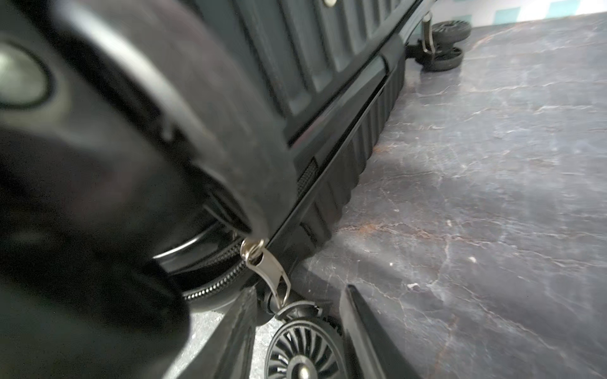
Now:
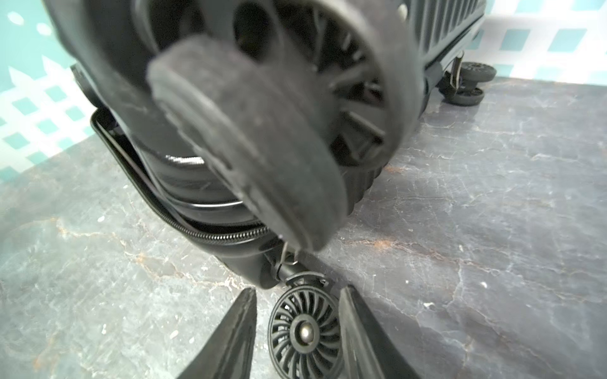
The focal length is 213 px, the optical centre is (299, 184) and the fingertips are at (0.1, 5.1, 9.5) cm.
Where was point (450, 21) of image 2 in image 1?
out of view
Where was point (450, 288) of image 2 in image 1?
[435, 266]
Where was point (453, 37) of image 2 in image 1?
[411, 2]
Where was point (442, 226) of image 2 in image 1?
[430, 202]
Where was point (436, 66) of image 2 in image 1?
[394, 39]
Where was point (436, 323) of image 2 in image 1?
[420, 304]
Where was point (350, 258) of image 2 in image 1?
[335, 246]
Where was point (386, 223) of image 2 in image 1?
[371, 206]
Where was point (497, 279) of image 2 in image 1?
[487, 252]
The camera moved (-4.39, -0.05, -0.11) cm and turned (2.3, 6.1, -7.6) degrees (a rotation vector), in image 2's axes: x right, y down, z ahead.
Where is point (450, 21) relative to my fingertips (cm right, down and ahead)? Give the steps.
In image 1: out of view, so can't triangulate
Depth: about 16.9 cm
Right of the camera: about 12.0 cm
Down from the camera: about -12.1 cm
Offset = (right, down, depth) - fingertips = (12.0, -12.1, 16.9) - (0.1, 5.1, 9.5) = (11.9, -17.2, 7.4) cm
If I closed now, would that point be between the fingertips? no
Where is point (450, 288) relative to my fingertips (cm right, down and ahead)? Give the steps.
In image 1: (435, 266)
Lens distortion: small
Without the rotation = (435, 266) rotated by (-2.3, -6.1, 7.6) degrees = (395, 286)
Disparity in x = 395 - 450 = -55 px
Pixels from centre = 395 - 299 = 96 px
Depth = (focal length * move right - pixels from centre * move ahead) / disparity = (213 * (-4.39) - 96 * (-0.11)) / (-55) = (-935.07 - (-10.56)) / (-55) = -924.51 / (-55) = 16.8 cm
Right of the camera: about 12.0 cm
Down from the camera: about 7.6 cm
Offset = (right, down, depth) - fingertips = (12.0, 7.6, 16.8) - (0.1, 5.1, 9.5) = (11.9, 2.5, 7.3) cm
If I closed now, would that point be between the fingertips? no
